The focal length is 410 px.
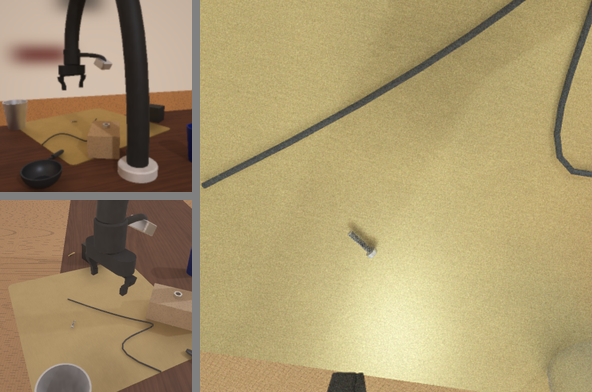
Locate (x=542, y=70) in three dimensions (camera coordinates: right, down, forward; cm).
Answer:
(7.8, -6.7, 21.5)

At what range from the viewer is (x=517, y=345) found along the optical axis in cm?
31.6

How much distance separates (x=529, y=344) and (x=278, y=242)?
0.205 m

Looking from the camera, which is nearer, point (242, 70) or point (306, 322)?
point (242, 70)

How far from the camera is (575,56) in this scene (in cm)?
20.8

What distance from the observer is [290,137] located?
0.237 m

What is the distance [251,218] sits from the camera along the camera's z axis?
0.876 feet

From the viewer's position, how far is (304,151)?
24.4cm

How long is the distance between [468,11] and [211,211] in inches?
7.58

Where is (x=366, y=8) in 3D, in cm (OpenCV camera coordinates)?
(-1.5, -9.3, 20.5)

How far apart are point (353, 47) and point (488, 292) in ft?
0.615

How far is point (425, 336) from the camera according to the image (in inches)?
12.37

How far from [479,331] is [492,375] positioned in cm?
5.3

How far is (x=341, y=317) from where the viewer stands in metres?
0.307

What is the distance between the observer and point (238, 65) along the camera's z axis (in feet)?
0.726

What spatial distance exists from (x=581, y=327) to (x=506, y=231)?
11.2 centimetres

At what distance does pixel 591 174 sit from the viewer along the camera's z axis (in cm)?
23.9

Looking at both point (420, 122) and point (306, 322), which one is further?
point (306, 322)

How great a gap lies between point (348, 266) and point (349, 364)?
0.099m

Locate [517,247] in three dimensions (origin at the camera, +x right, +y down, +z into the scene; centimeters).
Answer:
(8.2, 3.5, 27.1)
